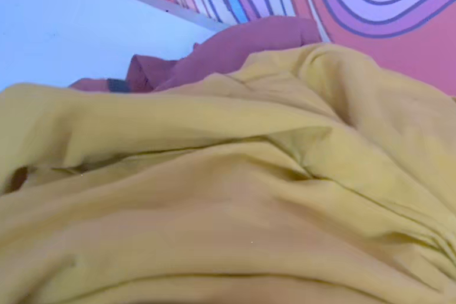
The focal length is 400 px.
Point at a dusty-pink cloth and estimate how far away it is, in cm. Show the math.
Position in the image: (210, 50)
Opposite edges: (126, 81), (315, 23)
Size in pixels = sqrt((315 - 126)**2 + (81 - 23)**2) = 198 px
Real size ~ 18.0 cm
Distance = focal length * real size / size in pixels = 400 * 18.0 / 198 = 36.4 cm
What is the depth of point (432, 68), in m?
0.48
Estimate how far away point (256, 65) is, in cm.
27.4
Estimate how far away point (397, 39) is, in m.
0.45
